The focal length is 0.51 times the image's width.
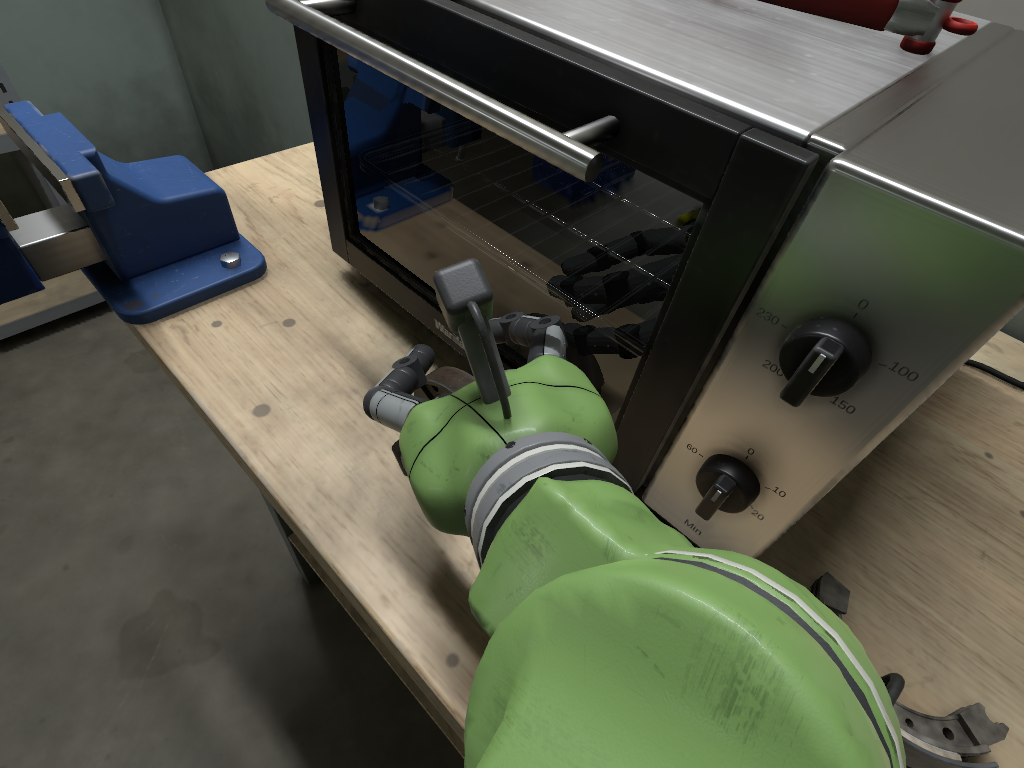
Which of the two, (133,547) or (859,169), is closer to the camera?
(859,169)

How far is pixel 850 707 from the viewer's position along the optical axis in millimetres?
90

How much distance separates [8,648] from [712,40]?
1.52 m

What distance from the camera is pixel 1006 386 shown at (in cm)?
51.4

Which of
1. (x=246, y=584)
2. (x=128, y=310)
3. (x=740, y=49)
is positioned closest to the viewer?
(x=740, y=49)

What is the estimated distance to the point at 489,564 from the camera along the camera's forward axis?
16.2 cm

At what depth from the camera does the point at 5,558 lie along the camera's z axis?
117.3 cm

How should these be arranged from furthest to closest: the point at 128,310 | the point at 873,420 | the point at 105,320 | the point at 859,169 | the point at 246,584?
the point at 105,320, the point at 246,584, the point at 128,310, the point at 873,420, the point at 859,169

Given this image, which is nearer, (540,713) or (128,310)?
(540,713)

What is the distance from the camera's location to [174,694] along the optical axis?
3.411 ft

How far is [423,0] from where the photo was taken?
0.28 meters

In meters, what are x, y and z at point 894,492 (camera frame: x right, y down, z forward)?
(0.297, 0.084, 0.417)

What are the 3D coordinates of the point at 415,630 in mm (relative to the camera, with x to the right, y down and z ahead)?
(-57, 145, 316)

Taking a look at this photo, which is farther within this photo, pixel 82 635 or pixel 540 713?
pixel 82 635

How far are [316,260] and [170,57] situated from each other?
5.819 ft

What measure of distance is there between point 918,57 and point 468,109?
247 millimetres

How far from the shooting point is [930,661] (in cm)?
33.4

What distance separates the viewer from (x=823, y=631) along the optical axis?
0.11 meters

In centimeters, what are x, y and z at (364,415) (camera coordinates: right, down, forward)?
(-11.4, 2.4, 41.5)

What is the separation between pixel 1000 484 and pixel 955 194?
0.38 meters

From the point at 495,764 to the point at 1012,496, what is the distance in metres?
0.52

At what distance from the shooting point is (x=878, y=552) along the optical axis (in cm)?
38.1

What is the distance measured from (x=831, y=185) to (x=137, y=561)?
4.783ft
